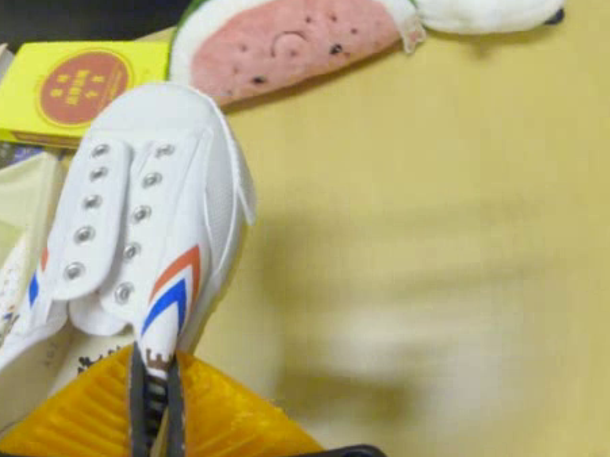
Which is nearest the camera out of the yellow carton at [75, 89] and the white shoe at [156, 204]?
[1] the white shoe
[2] the yellow carton
1
the light wooden table at [507, 245] or the surface at [34, 38] nearer to camera
[1] the light wooden table at [507, 245]
[2] the surface at [34, 38]
1
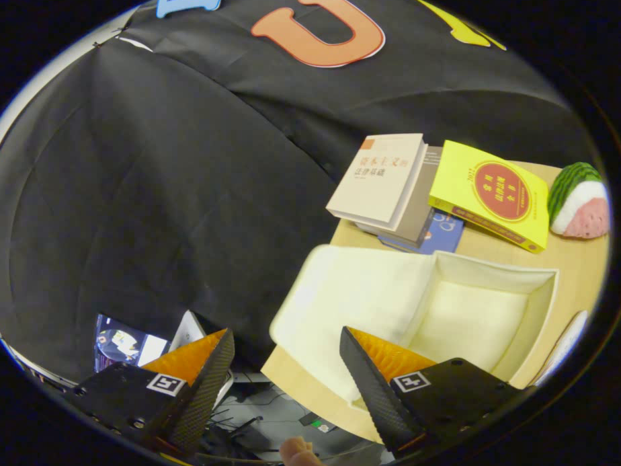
Which is nearest the camera out of the surface at [439, 204] and the surface at [370, 353]?
[1] the surface at [439, 204]
[2] the surface at [370, 353]
2
